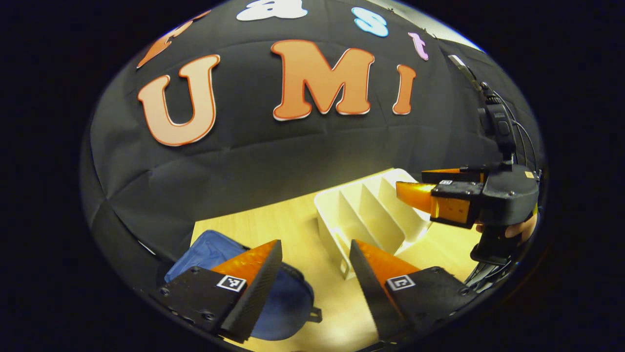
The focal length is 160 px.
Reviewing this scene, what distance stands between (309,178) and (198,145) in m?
0.459

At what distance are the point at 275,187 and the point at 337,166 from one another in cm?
28.1

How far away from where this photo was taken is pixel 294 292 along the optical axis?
0.309m

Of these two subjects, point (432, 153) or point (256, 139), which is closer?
point (256, 139)

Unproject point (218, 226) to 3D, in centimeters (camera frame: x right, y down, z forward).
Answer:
(-40.9, 22.5, 57.1)

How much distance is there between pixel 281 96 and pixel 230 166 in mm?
317

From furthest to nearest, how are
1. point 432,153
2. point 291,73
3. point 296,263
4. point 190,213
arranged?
point 432,153
point 190,213
point 296,263
point 291,73

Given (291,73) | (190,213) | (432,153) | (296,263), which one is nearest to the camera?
(291,73)

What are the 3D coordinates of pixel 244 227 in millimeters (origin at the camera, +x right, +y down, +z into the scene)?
(-272, 213, 567)

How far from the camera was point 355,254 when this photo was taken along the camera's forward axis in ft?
0.401

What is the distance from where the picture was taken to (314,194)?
28.06 inches

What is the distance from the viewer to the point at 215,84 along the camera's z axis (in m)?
0.292

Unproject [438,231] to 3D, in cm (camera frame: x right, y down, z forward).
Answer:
(48.4, 22.1, 42.3)

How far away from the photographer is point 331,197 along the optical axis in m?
0.457

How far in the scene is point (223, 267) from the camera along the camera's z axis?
8.1 centimetres

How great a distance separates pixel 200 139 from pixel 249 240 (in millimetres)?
438

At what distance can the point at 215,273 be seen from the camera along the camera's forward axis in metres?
0.065

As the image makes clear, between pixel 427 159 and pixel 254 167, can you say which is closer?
pixel 254 167

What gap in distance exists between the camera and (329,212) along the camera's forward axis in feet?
1.610

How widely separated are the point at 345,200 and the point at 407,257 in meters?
0.309

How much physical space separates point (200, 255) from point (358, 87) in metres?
0.795

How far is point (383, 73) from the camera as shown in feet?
1.297

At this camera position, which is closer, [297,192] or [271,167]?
[271,167]
